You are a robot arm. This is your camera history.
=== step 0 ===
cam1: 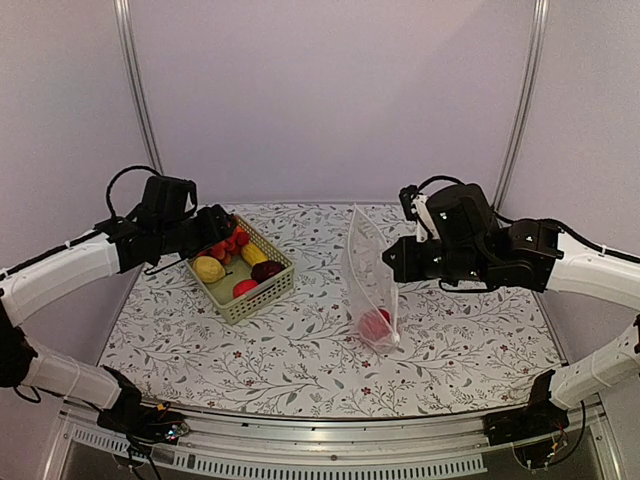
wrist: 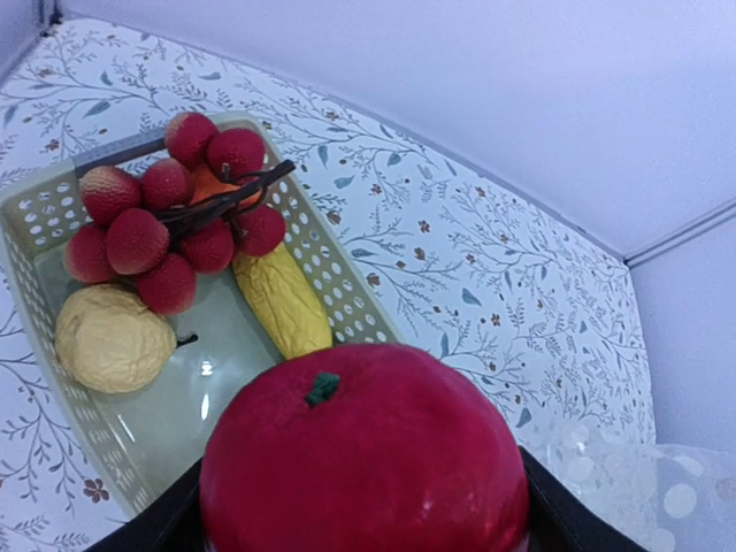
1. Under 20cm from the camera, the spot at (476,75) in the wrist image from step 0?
No
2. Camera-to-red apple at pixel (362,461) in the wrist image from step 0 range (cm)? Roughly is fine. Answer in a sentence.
The red apple at pixel (362,461) in the wrist image from step 0 lies at roughly 6cm from the camera.
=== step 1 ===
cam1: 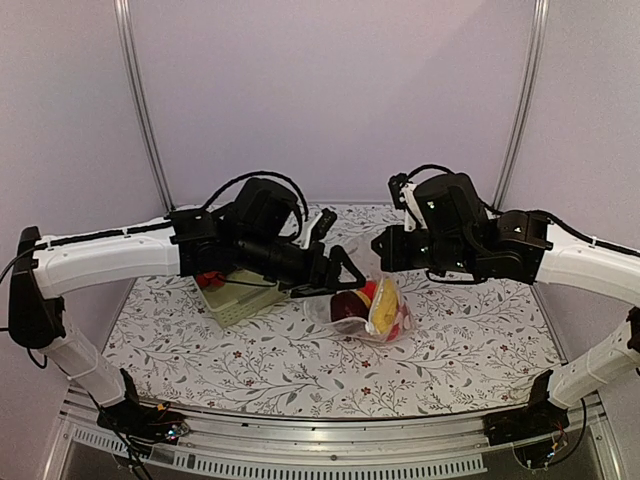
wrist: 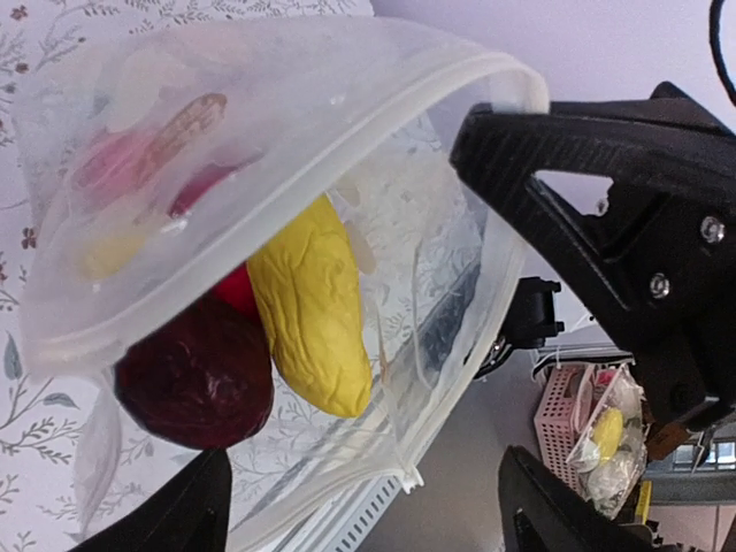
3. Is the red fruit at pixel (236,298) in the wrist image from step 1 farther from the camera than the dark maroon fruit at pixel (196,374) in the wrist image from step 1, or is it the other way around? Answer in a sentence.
Seen from the camera, of the red fruit at pixel (236,298) in the wrist image from step 1 and the dark maroon fruit at pixel (196,374) in the wrist image from step 1 the further one is the red fruit.
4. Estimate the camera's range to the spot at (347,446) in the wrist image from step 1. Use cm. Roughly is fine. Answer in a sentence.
The spot at (347,446) in the wrist image from step 1 has a depth from the camera of 37cm.
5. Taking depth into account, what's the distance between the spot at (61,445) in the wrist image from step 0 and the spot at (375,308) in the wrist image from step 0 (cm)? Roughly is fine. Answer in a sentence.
The actual distance between the spot at (61,445) in the wrist image from step 0 and the spot at (375,308) in the wrist image from step 0 is close to 25cm.
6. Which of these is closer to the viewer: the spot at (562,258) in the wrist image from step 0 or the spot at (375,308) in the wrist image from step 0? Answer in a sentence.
Of the spot at (562,258) in the wrist image from step 0 and the spot at (375,308) in the wrist image from step 0, the one in front from the camera's view is the spot at (375,308) in the wrist image from step 0.
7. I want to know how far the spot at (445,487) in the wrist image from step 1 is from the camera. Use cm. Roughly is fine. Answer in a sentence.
Judging by eye, the spot at (445,487) in the wrist image from step 1 is 47cm from the camera.
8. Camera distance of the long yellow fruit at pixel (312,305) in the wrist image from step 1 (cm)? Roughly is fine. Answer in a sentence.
The long yellow fruit at pixel (312,305) in the wrist image from step 1 sits 14cm from the camera.
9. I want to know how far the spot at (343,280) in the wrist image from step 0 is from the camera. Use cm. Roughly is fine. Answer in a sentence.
Measured from the camera, the spot at (343,280) in the wrist image from step 0 is 29cm away.
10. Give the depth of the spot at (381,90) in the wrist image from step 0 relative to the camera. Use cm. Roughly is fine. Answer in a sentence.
Along the camera's viewing axis, the spot at (381,90) in the wrist image from step 0 is 47cm out.
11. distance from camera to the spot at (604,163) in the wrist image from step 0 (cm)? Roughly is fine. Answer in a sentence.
Measured from the camera, the spot at (604,163) in the wrist image from step 0 is 55cm away.
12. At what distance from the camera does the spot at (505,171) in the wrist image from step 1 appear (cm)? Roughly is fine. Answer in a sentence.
Judging by eye, the spot at (505,171) in the wrist image from step 1 is 8cm from the camera.
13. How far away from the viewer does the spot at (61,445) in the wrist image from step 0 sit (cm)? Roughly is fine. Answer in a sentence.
From the lens, the spot at (61,445) in the wrist image from step 0 is about 20cm away.
